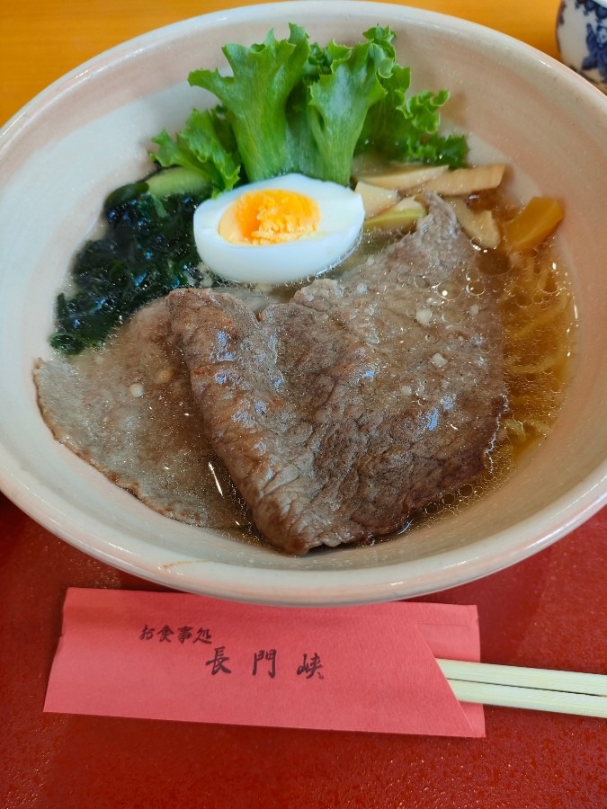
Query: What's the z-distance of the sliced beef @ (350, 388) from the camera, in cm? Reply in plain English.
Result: I'd estimate 19.7 centimeters.
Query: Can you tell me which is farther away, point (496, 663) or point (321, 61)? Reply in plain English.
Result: The farther one is point (321, 61).
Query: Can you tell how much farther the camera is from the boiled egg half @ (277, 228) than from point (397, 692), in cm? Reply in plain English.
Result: Around 6.5 centimeters deeper.
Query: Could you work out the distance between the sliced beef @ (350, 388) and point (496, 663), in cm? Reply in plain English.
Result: 8.0 centimeters
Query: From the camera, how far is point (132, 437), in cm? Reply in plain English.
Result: The camera is 20.3 centimeters from point (132, 437).
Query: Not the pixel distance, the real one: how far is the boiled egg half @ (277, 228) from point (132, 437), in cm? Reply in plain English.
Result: It's about 8.5 centimeters.
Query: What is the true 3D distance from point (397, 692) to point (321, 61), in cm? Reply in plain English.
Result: About 19.6 centimeters.
